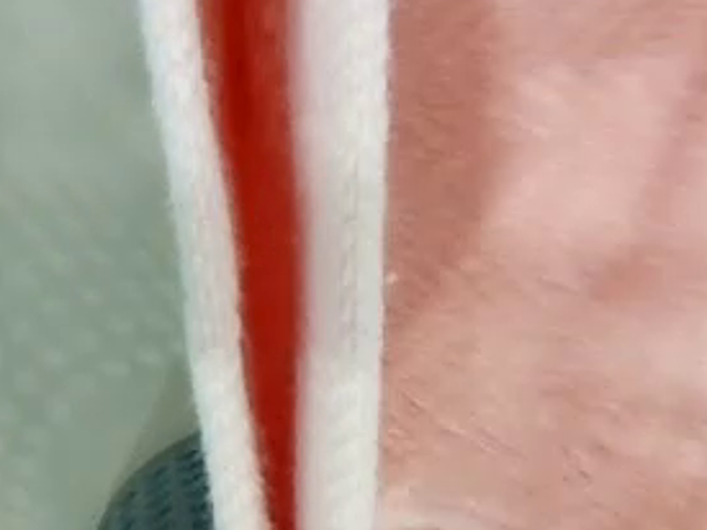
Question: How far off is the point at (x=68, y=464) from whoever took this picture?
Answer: Around 49.7 centimetres.

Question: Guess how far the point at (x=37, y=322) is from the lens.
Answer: Around 47.8 centimetres.

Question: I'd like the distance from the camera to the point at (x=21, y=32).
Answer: Around 44.8 centimetres.

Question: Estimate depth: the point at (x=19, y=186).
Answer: Around 46.2 centimetres.

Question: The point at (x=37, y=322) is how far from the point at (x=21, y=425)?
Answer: Around 6.0 centimetres.

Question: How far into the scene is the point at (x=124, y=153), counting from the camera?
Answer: Around 47.6 centimetres.

